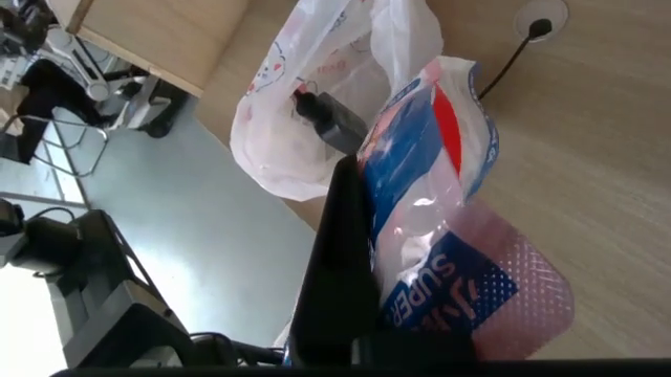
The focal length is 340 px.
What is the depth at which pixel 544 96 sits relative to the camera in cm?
39.3

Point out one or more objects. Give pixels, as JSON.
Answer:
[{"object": "packet", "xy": [440, 209]}]

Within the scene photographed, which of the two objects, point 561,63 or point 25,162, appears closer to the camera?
point 561,63

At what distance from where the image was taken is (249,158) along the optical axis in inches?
19.67

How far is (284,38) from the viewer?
42.9 centimetres

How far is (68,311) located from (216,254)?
51.69 inches

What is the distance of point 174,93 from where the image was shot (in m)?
2.247

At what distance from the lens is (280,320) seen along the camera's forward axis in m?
1.477

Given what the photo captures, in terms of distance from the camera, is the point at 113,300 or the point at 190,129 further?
the point at 190,129

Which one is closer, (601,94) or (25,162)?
(601,94)

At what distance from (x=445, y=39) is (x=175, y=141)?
2.113 meters

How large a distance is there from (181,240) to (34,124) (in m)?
1.504

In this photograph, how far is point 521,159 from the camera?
0.392 metres

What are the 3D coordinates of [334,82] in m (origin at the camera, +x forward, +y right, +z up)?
(0.566, -0.002, 0.175)

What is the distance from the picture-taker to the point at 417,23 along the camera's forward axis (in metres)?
0.431

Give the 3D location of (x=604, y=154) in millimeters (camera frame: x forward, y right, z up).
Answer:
(350, 276, 35)

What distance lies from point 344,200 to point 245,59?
2.375 ft

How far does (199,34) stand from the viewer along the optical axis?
29.27 inches
